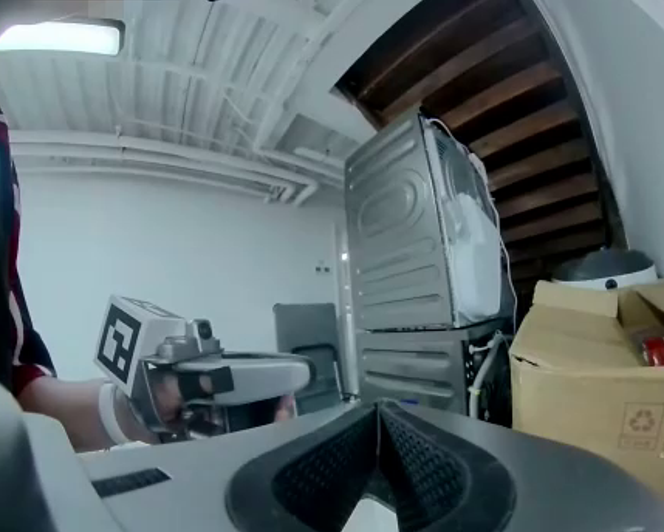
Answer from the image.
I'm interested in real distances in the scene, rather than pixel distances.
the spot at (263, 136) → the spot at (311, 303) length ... 1.5 m.
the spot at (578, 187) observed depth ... 1.0 m.
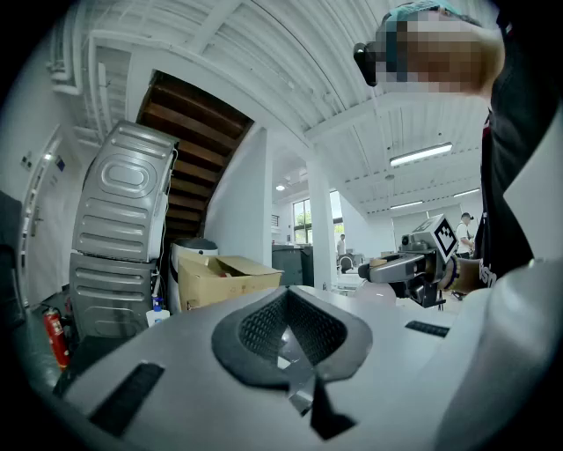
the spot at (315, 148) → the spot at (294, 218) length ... 2.8 m.
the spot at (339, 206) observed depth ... 4.5 m.
